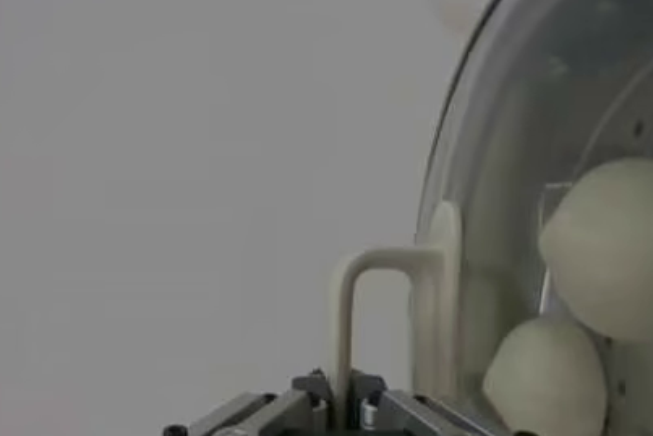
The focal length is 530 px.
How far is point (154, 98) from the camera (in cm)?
57.0
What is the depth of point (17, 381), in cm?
53.9
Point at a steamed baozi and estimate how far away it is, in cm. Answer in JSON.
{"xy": [631, 247], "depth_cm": 20.6}
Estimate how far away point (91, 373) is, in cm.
54.3
